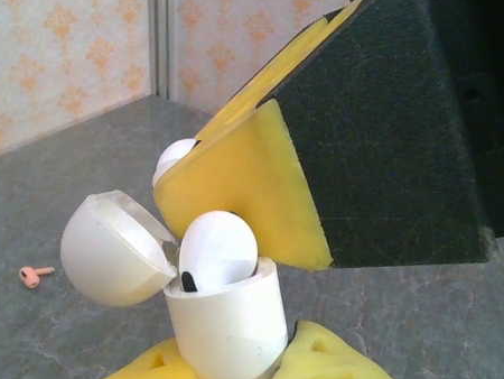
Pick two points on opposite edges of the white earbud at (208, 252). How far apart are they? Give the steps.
True size ≈ 1.4 cm
Opposite edges: (179, 252), (257, 252)
Size in the image = 257 − 179 = 78 px
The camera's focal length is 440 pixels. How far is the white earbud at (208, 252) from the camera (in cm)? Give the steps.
Distance from the camera = focal length × true size / size in the image = 440 × 1.4 / 78 = 7.9 cm
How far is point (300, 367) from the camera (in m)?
0.071
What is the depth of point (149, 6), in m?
0.797
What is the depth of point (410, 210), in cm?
8.4
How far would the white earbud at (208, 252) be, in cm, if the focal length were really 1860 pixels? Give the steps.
Distance from the camera = focal length × true size / size in the image = 1860 × 1.4 / 78 = 33.4 cm
